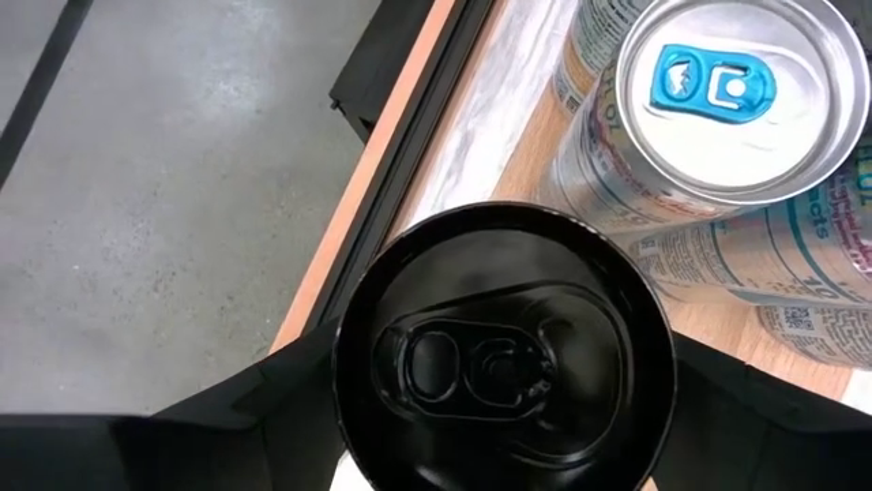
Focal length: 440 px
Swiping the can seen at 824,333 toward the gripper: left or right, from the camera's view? Left
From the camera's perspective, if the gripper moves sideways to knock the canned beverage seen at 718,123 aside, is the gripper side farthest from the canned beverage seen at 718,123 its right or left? Left
